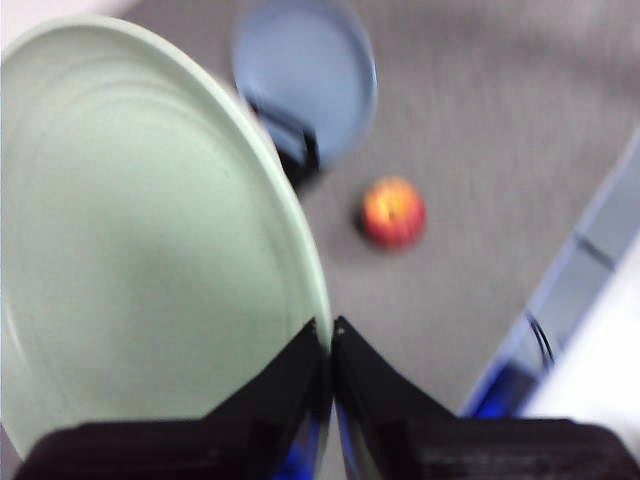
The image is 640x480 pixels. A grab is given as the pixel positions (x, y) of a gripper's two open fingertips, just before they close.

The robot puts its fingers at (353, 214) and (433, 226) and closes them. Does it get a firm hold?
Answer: Yes

